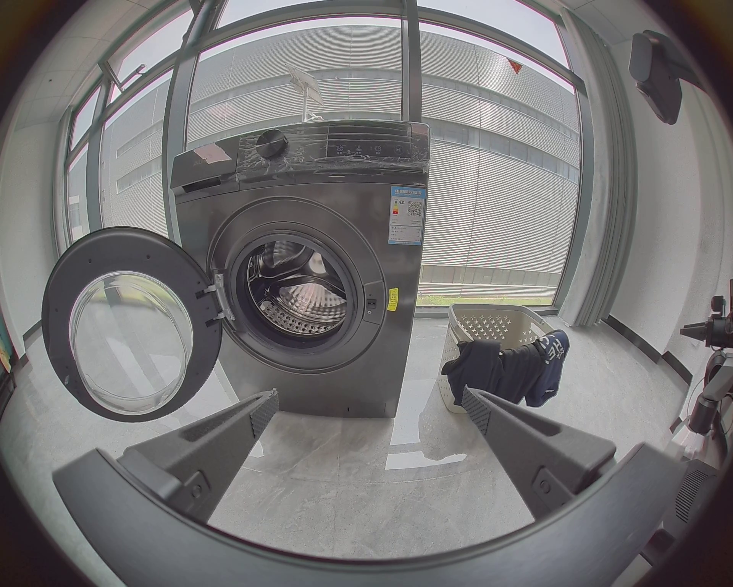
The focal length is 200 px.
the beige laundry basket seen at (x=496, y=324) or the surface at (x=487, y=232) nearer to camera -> The beige laundry basket seen at (x=496, y=324)
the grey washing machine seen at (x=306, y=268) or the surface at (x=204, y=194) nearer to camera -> The surface at (x=204, y=194)
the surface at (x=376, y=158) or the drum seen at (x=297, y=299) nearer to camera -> The surface at (x=376, y=158)
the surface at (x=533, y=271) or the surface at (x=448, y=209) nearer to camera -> The surface at (x=448, y=209)
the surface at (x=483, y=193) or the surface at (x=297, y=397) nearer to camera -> The surface at (x=297, y=397)
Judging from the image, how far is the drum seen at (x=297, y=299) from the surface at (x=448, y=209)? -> 98cm
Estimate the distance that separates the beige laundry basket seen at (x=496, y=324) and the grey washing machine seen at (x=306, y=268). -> 79cm
